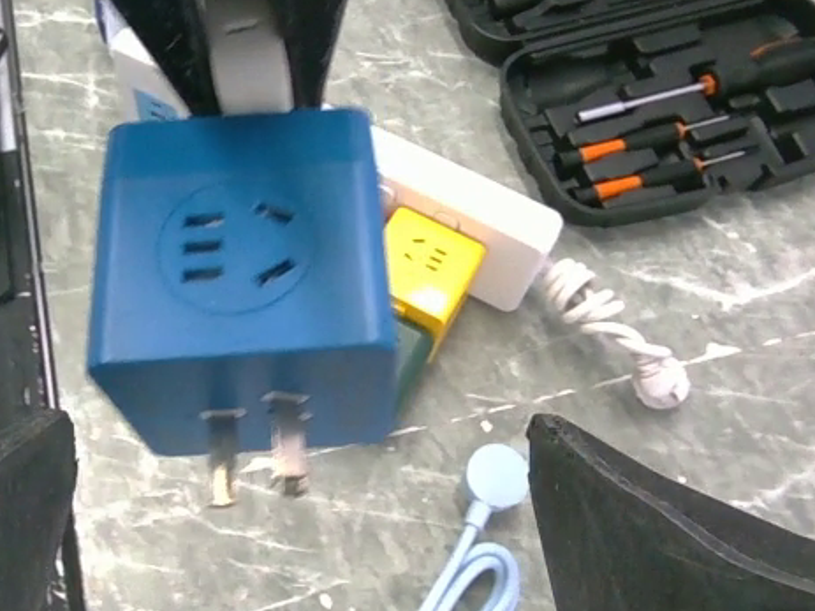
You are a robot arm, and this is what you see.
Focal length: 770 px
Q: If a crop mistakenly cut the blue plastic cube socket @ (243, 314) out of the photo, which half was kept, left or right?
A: right
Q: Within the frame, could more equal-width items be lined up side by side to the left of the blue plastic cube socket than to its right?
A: no
